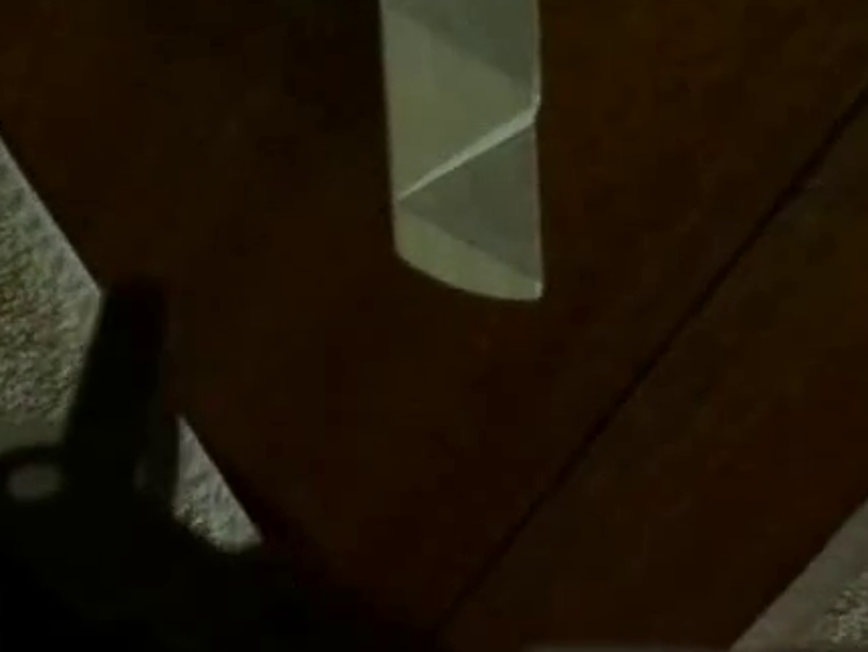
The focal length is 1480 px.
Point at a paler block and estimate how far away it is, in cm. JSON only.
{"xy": [465, 91], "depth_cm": 21.9}
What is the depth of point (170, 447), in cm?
14.2
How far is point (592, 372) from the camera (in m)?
0.272
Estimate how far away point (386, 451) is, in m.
0.285
